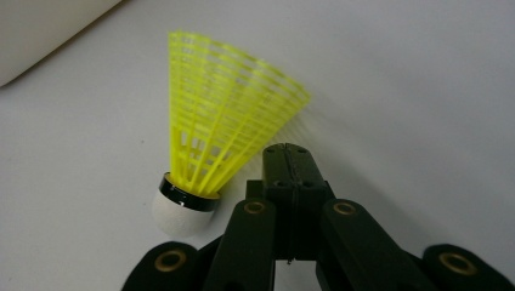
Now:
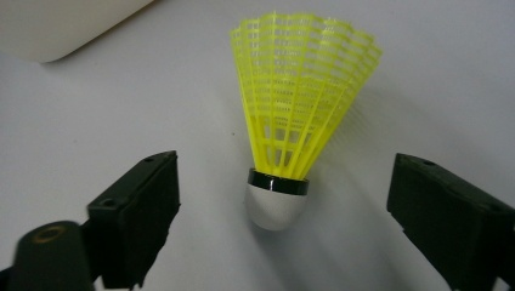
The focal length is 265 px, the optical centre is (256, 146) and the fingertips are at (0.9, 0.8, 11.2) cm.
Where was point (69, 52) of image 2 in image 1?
[16, 76]
